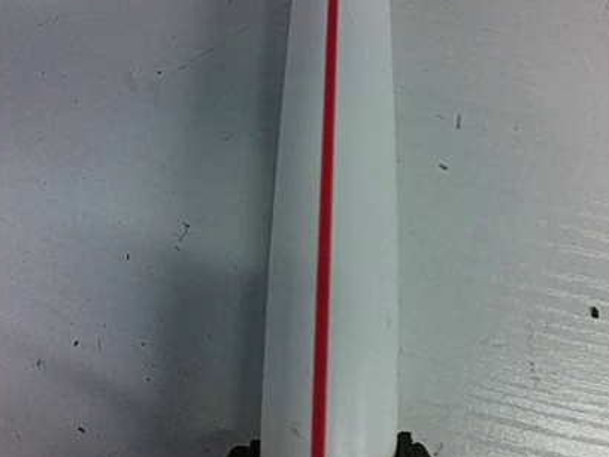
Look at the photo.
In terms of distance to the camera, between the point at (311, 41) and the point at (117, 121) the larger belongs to the point at (117, 121).
